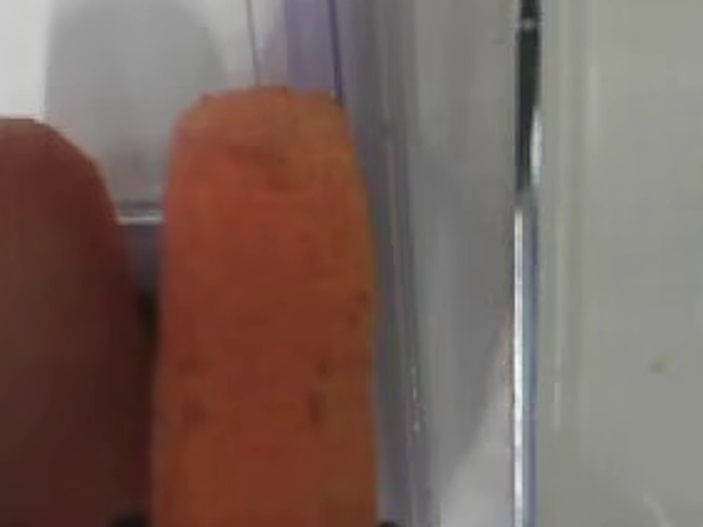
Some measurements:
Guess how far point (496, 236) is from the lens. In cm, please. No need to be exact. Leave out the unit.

18

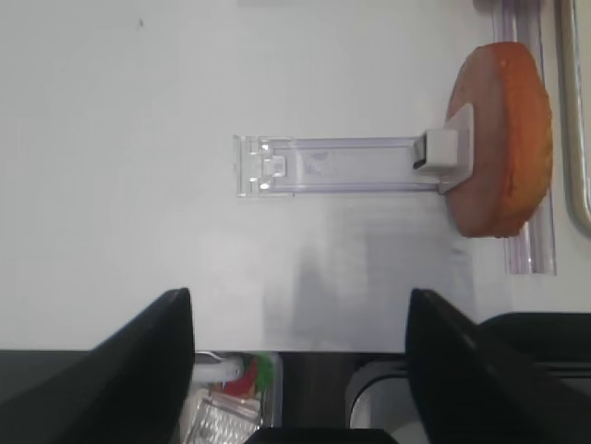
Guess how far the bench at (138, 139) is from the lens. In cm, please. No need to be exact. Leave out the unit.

29

